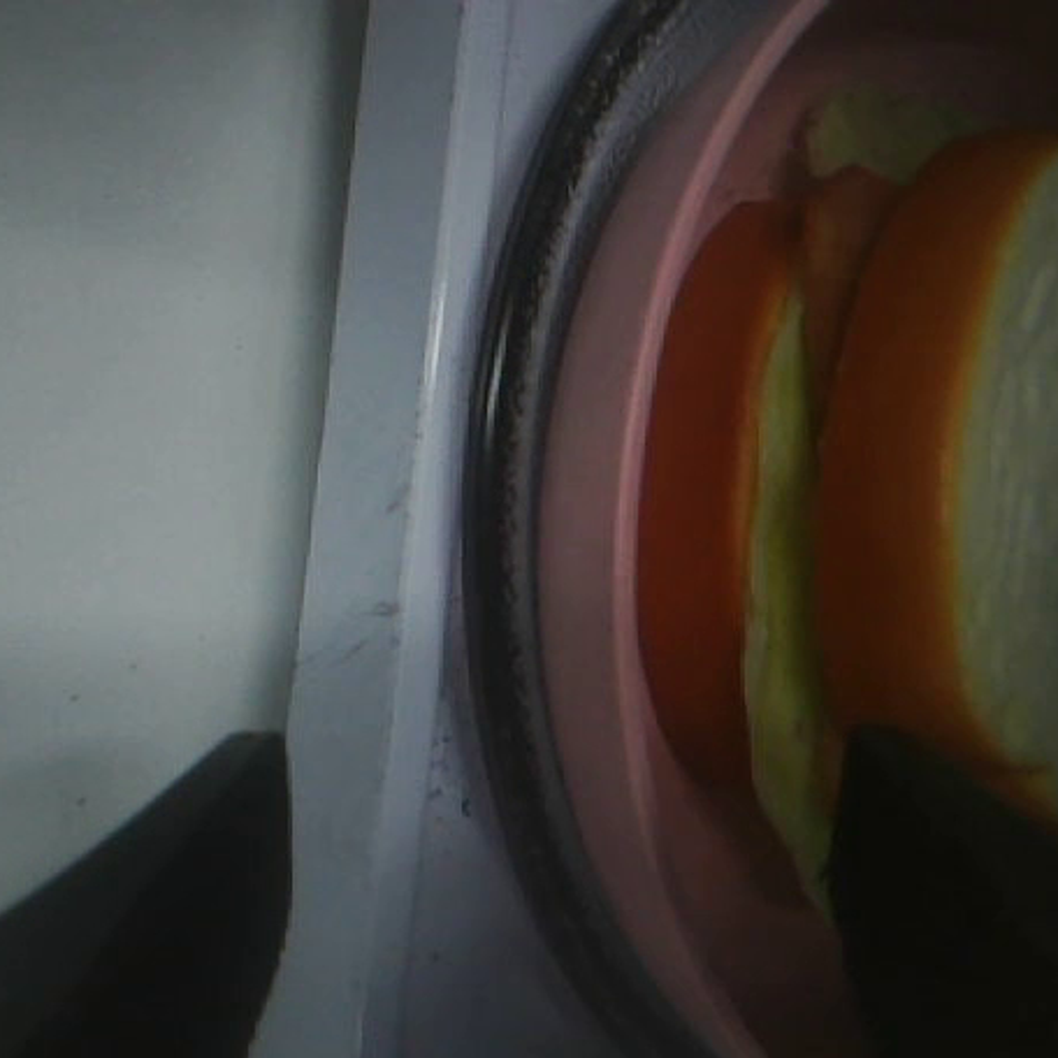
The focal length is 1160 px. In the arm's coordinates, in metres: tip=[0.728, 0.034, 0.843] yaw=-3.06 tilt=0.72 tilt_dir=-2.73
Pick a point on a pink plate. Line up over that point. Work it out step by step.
Pink plate: pixel (599, 583)
Spot straight below the gripper: (184, 637)
Error right in the image ~ 0.021 m
Error up in the image ~ 0.019 m
Image right, in the arm's axes = (cos(yaw), sin(yaw)) = (cos(-3.06), sin(-3.06)) = (-0.997, -0.082)
Image up, in the arm's axes = (-sin(yaw), cos(yaw)) = (0.082, -0.997)
Move = error right * image right + error up * image up = 0.021 * (-0.997, -0.082) + 0.019 * (0.082, -0.997) = (-0.019, -0.021) m
New position = tip + move = (0.728, 0.034) + (-0.019, -0.021) = (0.709, 0.013) m
Length of the move = sqrt((-0.019)**2 + (-0.021)**2) = 0.028 m
Already lined up (within 0.02 m)? 0.028 >= 0.02, so no
